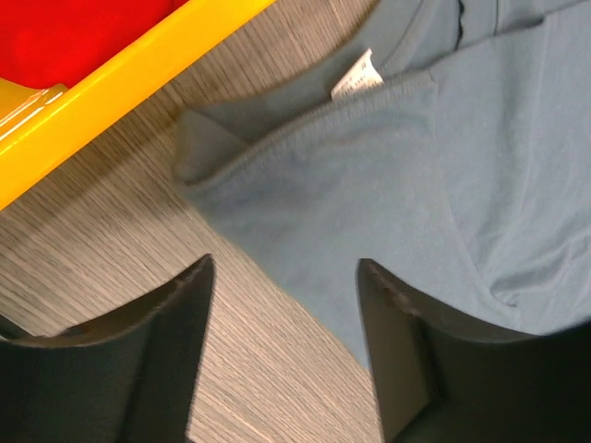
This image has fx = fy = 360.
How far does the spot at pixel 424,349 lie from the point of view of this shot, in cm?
The depth is 8 cm.
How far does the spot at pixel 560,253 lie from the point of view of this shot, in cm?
The depth is 30 cm.
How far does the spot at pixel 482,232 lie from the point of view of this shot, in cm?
The depth is 25 cm.
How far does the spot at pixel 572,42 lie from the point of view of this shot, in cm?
The depth is 23 cm.
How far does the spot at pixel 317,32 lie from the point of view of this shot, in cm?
The depth is 17 cm.
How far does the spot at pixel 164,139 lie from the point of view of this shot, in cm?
The depth is 16 cm.
